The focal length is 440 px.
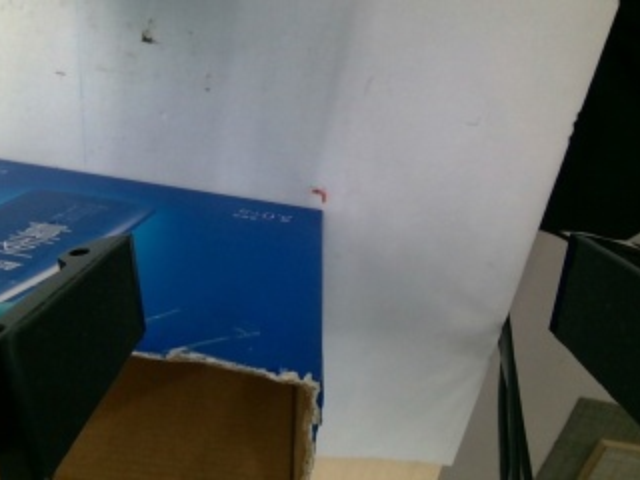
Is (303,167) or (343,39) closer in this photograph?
(343,39)

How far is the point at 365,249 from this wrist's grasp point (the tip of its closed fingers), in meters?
0.179

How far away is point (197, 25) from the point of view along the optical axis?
24.2cm

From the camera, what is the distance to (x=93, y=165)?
0.889ft

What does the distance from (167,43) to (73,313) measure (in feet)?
0.731

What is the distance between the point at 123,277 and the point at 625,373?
98 millimetres

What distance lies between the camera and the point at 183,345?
0.435 feet

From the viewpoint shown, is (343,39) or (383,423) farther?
(383,423)

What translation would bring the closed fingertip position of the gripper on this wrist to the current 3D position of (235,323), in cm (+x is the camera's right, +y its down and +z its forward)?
(-3.6, 2.1, 3.5)

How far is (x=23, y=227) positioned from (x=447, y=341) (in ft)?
0.888

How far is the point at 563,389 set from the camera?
43.23 inches

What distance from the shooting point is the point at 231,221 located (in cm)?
23.6

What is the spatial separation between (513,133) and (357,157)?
9.5 centimetres

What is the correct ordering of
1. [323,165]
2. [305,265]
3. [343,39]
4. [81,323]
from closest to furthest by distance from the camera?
[81,323] → [305,265] → [343,39] → [323,165]

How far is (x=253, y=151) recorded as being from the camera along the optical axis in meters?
0.268

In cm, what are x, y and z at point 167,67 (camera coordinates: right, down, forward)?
(-8.9, -10.1, 25.0)

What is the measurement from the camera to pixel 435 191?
0.277m

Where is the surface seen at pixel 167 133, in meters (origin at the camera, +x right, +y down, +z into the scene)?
(-0.094, -0.066, 0.264)

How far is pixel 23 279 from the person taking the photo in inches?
5.87

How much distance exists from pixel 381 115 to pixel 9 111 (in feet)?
0.745

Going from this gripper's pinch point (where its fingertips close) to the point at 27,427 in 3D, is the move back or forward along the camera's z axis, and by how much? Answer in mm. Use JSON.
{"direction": "back", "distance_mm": 57}

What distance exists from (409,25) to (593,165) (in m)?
0.213

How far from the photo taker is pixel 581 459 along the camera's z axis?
1.186 metres

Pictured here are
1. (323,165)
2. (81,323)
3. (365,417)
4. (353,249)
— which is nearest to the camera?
(81,323)

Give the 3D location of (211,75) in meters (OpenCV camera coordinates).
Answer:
(-0.064, -0.097, 0.252)

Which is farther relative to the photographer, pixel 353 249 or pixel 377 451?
pixel 377 451

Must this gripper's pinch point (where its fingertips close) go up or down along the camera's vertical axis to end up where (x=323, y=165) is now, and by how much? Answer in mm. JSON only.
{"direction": "up", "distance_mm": 54}
